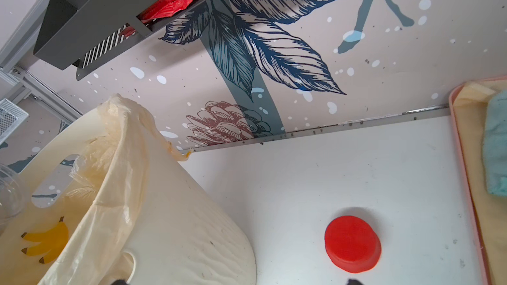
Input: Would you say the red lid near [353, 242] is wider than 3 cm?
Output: yes
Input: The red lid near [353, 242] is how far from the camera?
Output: 30.1 cm
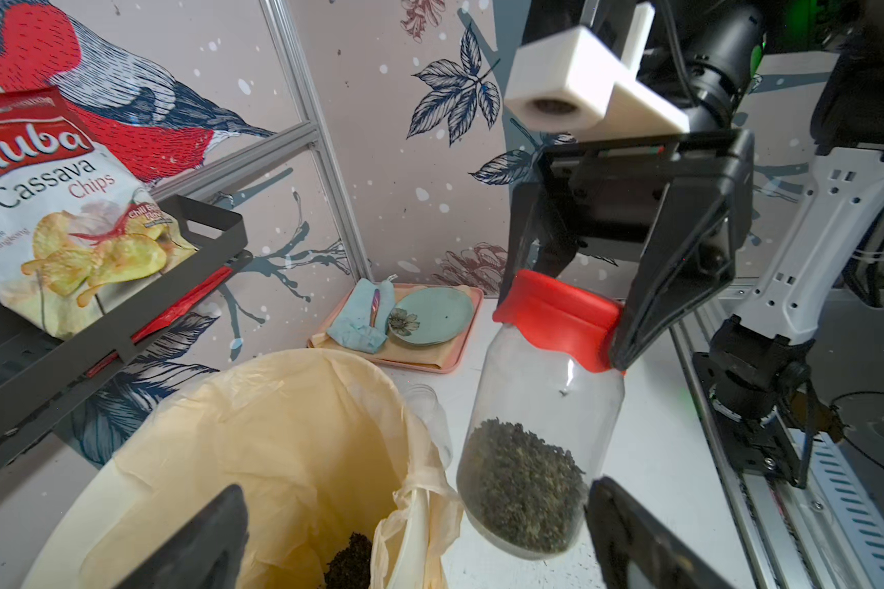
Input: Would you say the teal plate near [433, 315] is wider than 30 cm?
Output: no
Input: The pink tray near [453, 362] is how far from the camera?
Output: 69.4 cm
